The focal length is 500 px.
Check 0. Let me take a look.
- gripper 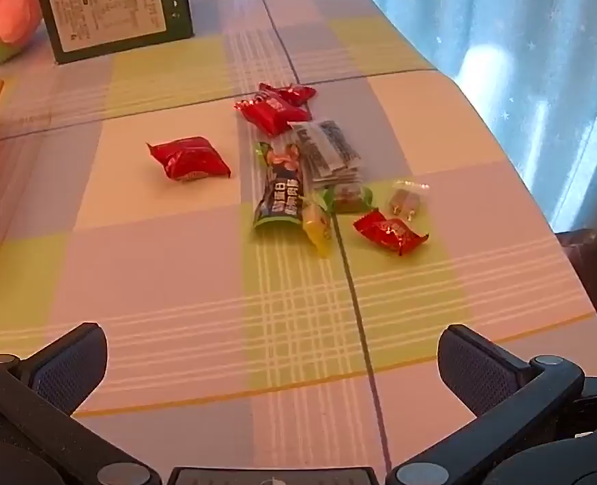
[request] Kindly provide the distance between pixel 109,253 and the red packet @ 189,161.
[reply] I get 4.1 inches.
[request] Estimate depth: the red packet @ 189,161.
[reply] Around 16.9 inches.
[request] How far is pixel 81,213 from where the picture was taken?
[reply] Roughly 16.8 inches from the viewpoint.
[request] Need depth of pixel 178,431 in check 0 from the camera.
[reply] The camera is 11.3 inches from pixel 178,431 in check 0.
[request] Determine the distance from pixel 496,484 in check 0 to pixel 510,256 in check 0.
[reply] They're about 13.4 inches apart.
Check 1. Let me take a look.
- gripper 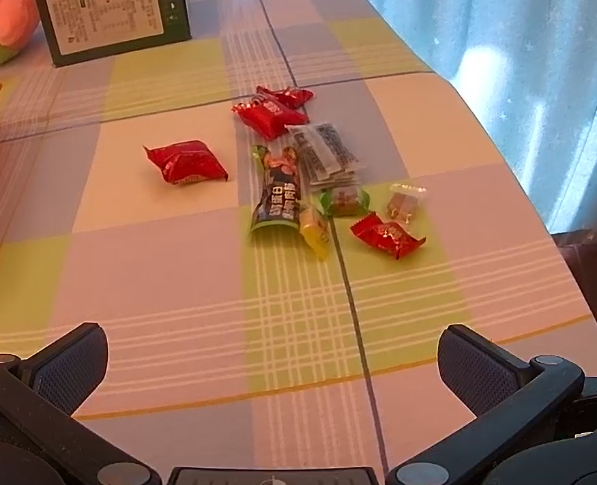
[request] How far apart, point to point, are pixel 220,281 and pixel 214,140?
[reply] Best guess: 7.1 inches.
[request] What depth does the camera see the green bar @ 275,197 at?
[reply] Approximately 15.9 inches.
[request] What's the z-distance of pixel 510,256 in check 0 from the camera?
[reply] Somewhere near 14.4 inches.
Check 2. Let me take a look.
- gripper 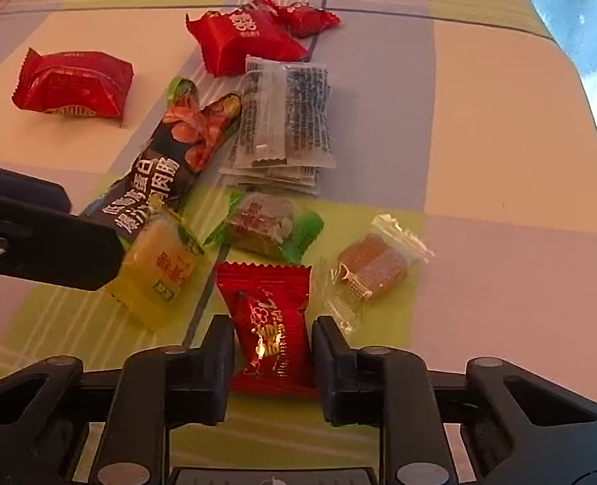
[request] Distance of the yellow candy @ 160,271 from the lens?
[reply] The depth is 7.0 inches.
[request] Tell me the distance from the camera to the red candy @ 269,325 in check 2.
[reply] I'd say 5.6 inches.
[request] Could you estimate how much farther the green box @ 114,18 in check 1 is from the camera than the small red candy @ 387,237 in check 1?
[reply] Roughly 9.7 inches.
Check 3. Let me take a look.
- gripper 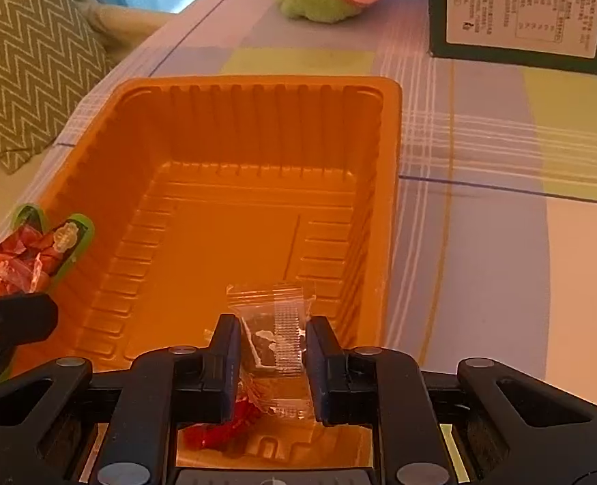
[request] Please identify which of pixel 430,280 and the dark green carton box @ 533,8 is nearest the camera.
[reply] Pixel 430,280 is the nearer one.
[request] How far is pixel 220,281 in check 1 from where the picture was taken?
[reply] Maybe 14.7 inches.
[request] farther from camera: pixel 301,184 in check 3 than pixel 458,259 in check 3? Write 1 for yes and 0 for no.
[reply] 1
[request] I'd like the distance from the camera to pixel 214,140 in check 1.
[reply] Close to 19.5 inches.
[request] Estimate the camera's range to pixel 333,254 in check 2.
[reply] 8.1 inches, roughly.
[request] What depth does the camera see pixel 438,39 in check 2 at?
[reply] Roughly 12.0 inches.
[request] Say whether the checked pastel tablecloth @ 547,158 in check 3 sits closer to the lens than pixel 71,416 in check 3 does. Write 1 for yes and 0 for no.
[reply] 0
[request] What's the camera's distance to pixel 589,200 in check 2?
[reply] I'd say 8.6 inches.
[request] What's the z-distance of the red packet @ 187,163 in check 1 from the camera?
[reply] About 17.0 inches.
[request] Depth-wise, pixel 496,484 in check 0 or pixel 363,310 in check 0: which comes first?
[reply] Pixel 496,484 in check 0.
